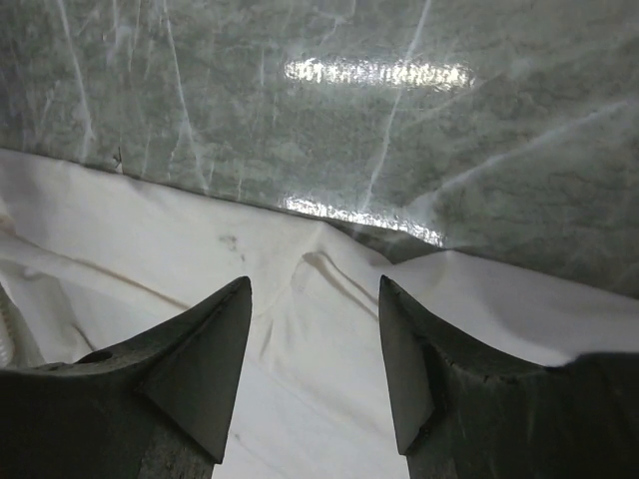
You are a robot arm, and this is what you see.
### Lateral shift needed to align the end effector with the cloth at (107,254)?
A) right: 0.185 meters
B) left: 0.185 meters
B

### By how much should the gripper move forward to bring its tips level with the cloth?
A) 0.121 meters
B) 0.055 meters
A

